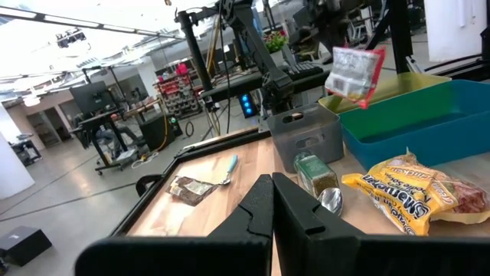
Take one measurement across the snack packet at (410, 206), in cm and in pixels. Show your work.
Real span ~ 8.3 cm
Opposite edges: (399, 229), (430, 168)
Span in the image = sqrt((430 - 399)**2 + (229 - 168)**2) = 68 px
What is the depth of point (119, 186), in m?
3.408
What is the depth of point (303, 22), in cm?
53.5
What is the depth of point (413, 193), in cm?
27.2
